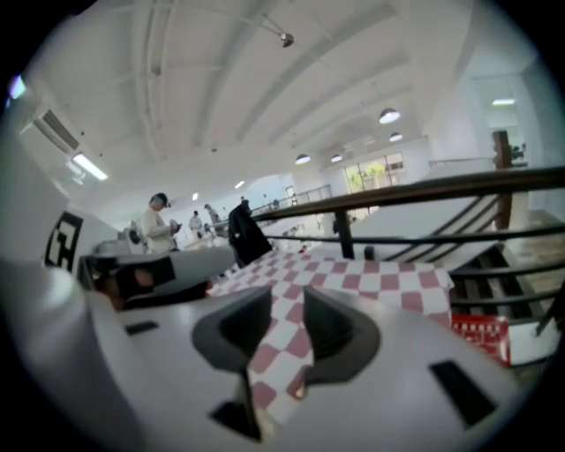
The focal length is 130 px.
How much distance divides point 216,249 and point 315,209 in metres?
0.650

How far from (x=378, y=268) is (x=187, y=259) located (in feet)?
1.894

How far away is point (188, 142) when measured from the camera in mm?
3072

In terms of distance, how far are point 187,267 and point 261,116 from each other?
457.5 cm

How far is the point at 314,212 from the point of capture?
72.7cm

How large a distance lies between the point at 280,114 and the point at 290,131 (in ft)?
3.628

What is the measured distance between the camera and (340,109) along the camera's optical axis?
134.29 inches

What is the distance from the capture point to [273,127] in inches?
160.35

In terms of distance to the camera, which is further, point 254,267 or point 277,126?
point 277,126

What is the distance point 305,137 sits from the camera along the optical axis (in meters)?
5.049

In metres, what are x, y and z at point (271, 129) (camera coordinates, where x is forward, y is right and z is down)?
(4.145, -0.491, -3.325)

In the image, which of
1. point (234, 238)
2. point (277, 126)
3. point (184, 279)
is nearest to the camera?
point (184, 279)

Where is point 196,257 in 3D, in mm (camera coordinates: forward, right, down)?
(95, -72, 28)

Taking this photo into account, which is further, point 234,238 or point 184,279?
point 234,238

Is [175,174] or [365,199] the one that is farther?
[175,174]

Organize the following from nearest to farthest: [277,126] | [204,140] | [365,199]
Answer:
[365,199] < [204,140] < [277,126]

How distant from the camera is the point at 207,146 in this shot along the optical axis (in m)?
3.778

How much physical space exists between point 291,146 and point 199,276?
6.611 metres

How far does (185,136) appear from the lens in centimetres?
276.5

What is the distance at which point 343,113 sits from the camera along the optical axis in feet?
11.851

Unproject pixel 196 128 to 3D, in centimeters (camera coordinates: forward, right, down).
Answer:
(270.7, -236.4, -251.6)

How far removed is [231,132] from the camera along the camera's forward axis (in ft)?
11.860

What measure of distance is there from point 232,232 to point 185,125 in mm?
3584
